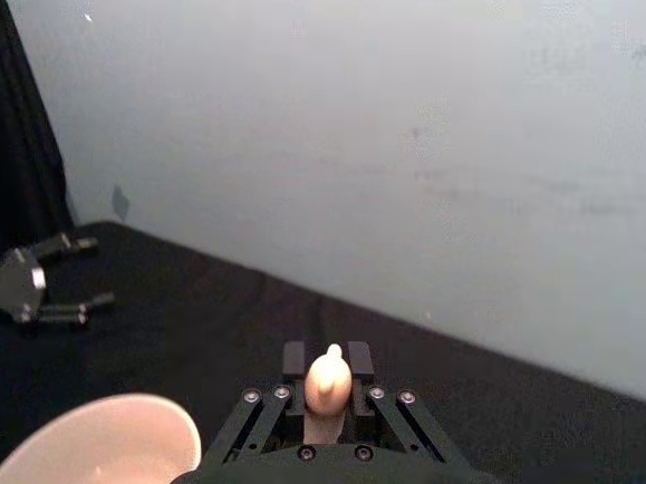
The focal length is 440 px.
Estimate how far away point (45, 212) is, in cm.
93.0
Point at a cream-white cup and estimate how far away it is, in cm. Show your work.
Position in the image: (133, 438)
Edge pixels: (28, 438), (199, 438)
Size in the image = 199 - 28 = 171 px
Physical size ≈ 11.9 cm
Depth = focal length × physical size / size in the image = 440 × 11.9 / 171 = 30.6 cm
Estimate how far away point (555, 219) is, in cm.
37.8
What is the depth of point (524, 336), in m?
0.432
